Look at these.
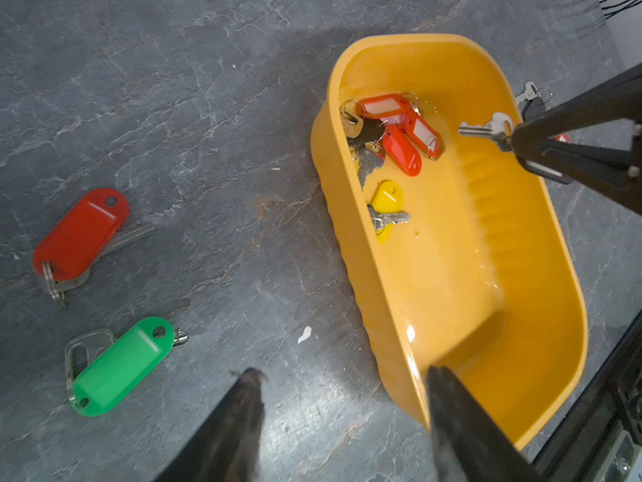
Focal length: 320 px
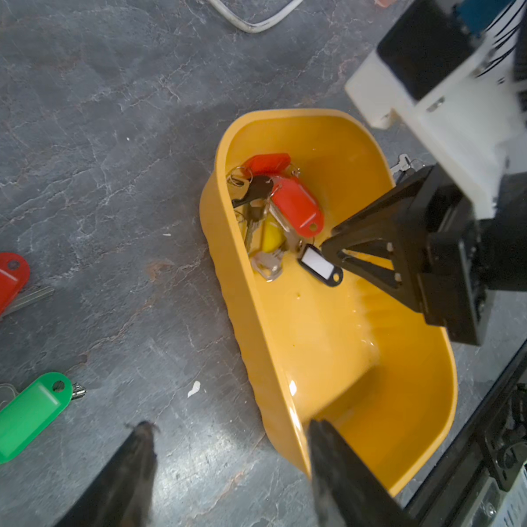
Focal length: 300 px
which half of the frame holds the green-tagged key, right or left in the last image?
left

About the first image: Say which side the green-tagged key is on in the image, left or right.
left

